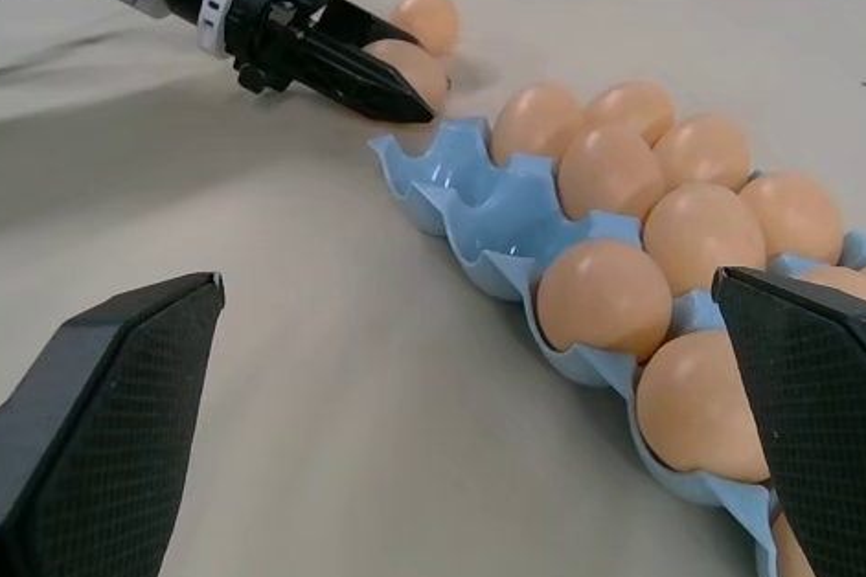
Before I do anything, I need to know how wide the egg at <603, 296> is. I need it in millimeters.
approximately 40mm
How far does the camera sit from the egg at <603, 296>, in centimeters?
approximately 21.4cm
